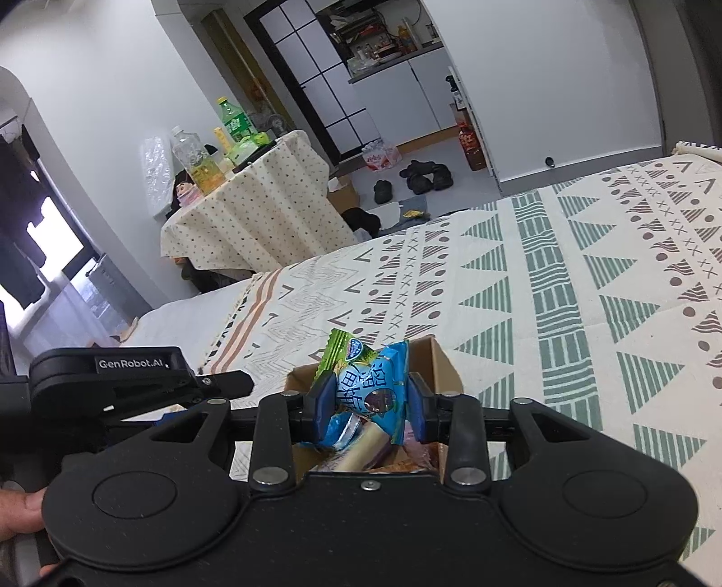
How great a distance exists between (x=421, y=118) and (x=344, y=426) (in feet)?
8.46

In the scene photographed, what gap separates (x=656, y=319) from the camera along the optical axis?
0.844ft

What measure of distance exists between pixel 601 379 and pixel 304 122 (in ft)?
11.00

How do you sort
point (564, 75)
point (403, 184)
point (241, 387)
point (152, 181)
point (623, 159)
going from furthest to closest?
1. point (403, 184)
2. point (152, 181)
3. point (623, 159)
4. point (564, 75)
5. point (241, 387)

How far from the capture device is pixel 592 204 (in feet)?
1.42

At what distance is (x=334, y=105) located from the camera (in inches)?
111.11

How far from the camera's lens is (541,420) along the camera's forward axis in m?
0.08

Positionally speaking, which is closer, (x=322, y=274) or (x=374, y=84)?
(x=322, y=274)

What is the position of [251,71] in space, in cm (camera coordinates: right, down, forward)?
(-113.5, -217.4, 256.2)

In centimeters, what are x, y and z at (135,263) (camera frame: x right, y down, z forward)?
(-117.4, -17.0, 138.7)

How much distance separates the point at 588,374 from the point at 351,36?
3.08 meters

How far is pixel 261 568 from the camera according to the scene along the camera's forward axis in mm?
34

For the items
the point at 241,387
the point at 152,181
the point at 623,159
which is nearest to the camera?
the point at 241,387

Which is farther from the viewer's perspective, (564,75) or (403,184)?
(403,184)

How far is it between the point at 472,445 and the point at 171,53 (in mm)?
1973

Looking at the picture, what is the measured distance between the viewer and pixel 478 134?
150.3cm

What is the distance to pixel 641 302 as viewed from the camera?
280mm

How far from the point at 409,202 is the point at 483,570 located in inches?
73.87

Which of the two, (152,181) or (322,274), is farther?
(152,181)

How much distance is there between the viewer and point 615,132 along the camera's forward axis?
3.511ft

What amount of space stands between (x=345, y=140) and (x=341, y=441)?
3.25 metres

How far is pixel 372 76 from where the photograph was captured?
217.0cm

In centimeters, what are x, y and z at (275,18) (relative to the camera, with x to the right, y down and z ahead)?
(-88.2, -260.0, 224.2)
